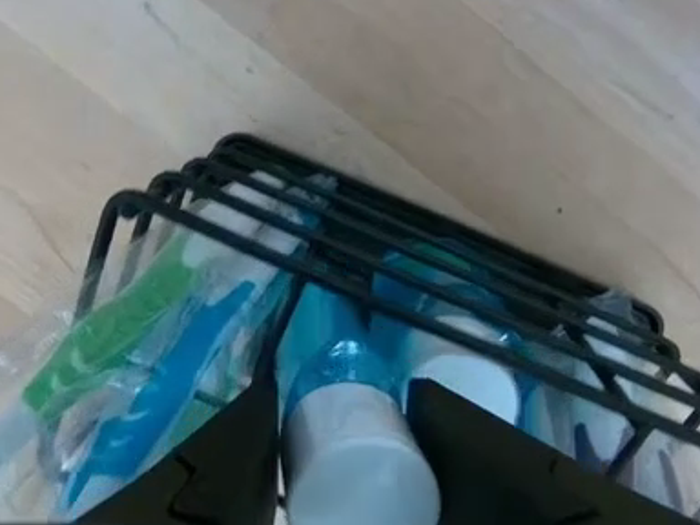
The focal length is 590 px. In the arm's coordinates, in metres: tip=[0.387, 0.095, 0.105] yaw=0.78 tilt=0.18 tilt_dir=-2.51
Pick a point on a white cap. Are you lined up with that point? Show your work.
White cap: pixel (361, 482)
Where the gripper would land: (340, 398)
Offset right in the image ≈ 0.006 m
Offset up in the image ≈ 0.003 m
Image right, in the arm's axes = (cos(yaw), sin(yaw)) = (cos(0.78), sin(0.78)) = (0.711, 0.703)
Image up, in the arm's axes = (-sin(yaw), cos(yaw)) = (-0.703, 0.711)
Move = offset right × image right + offset up × image up = 0.006 × (0.711, 0.703) + 0.003 × (-0.703, 0.711) = (0.002, 0.006) m
Goal = tip + move = (0.387, 0.095) + (0.002, 0.006) = (0.389, 0.101) m
Distance to move = √(0.002² + 0.006²) = 0.006 m
Lined up (within 0.02 m)? 0.006 < 0.02, so yes
